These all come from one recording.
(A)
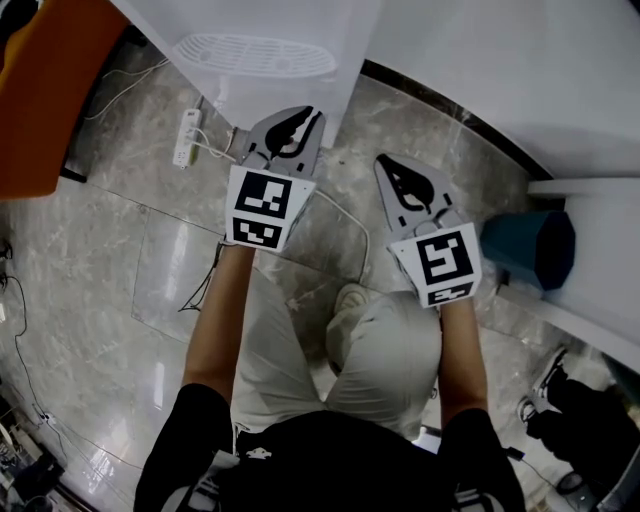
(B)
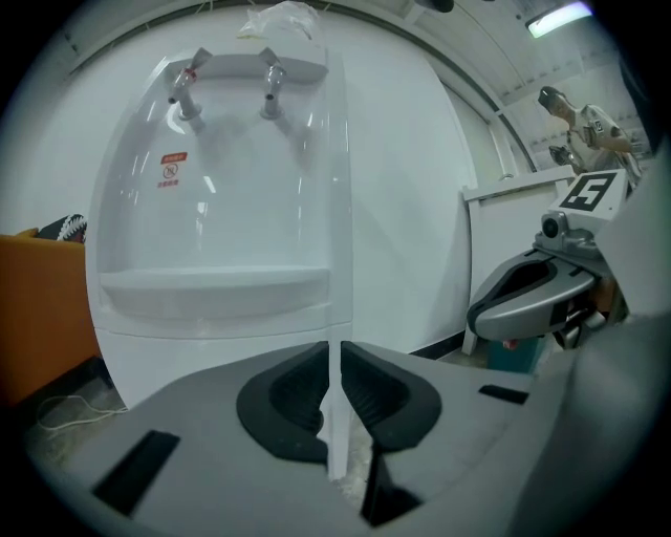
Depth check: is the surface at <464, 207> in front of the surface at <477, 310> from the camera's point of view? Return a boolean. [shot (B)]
false
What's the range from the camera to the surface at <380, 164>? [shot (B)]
It's roughly 48cm from the lens.
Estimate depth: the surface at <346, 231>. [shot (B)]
Around 46cm.
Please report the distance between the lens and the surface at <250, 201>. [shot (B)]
Its depth is about 15cm.
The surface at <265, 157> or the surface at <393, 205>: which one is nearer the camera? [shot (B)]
The surface at <265, 157>, I think.
